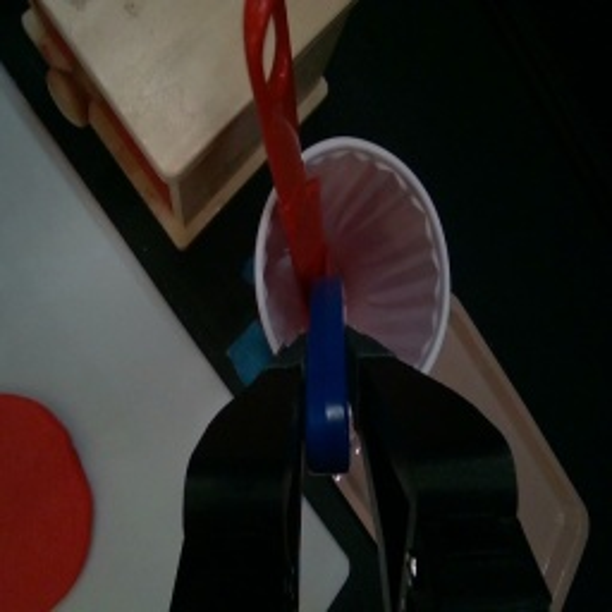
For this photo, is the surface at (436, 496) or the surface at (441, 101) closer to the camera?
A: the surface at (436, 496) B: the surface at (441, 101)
A
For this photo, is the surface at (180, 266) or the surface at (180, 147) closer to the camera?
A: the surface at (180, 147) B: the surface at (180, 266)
A
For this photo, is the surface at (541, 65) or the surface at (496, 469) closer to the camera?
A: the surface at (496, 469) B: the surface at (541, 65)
A
